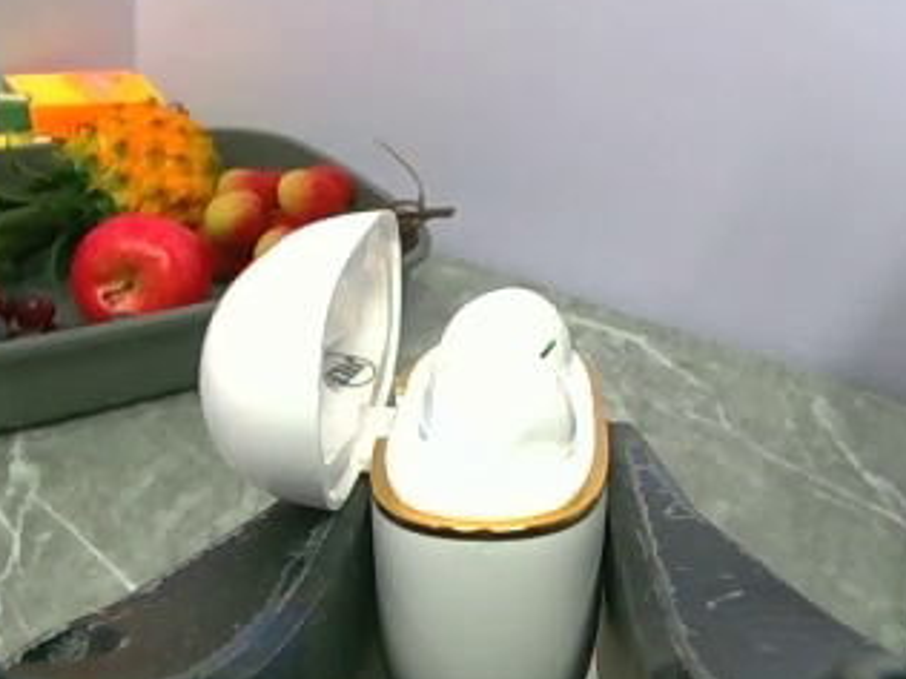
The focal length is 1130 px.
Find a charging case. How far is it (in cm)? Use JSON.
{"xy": [483, 454], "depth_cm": 10.3}
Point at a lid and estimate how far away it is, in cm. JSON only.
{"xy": [299, 359], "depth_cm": 10.8}
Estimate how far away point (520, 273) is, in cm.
88.9
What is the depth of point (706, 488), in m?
0.635
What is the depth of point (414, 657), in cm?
10.6
